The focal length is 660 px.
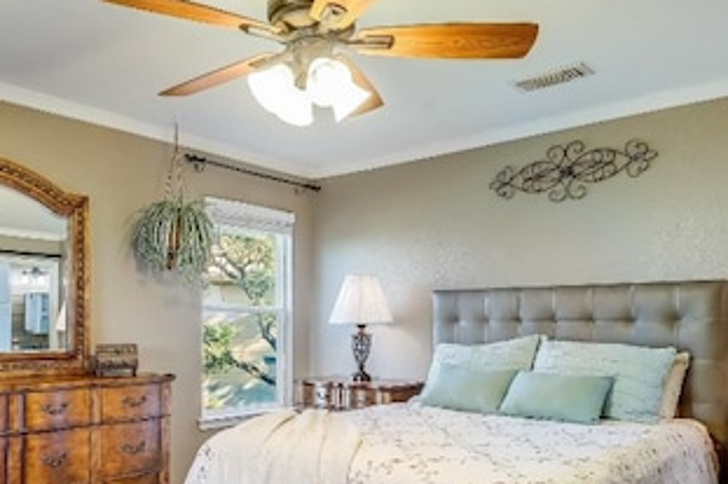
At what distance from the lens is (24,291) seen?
3.44 meters

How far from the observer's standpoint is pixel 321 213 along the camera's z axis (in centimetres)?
549

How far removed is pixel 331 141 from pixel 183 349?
1.76 meters

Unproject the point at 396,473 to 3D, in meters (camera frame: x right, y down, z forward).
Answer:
(0.11, 0.80, 2.22)

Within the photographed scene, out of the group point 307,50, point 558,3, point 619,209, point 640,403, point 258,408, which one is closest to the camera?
point 307,50

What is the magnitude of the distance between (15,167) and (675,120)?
363 centimetres

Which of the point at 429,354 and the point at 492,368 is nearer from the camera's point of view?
the point at 492,368

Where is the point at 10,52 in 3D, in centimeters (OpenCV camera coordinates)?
(-168, -89, 306)

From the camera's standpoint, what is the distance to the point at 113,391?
10.8 feet

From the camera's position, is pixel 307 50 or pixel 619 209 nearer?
pixel 307 50

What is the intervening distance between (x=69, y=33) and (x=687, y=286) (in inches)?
132

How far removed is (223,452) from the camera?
8.53 ft

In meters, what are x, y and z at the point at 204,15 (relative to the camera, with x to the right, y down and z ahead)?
(-0.49, -0.67, 2.06)

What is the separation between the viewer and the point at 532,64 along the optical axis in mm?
3531

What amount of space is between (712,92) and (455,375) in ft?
6.56

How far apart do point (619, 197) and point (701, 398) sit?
1.22 m

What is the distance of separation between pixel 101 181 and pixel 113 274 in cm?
57

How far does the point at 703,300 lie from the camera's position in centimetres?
375

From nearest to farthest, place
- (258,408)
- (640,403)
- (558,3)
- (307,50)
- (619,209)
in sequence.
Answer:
(307,50) → (558,3) → (640,403) → (619,209) → (258,408)

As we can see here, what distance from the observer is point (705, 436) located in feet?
11.2

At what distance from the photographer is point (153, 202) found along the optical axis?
4209mm

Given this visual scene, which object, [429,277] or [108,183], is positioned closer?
[108,183]

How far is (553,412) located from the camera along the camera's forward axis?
11.1ft
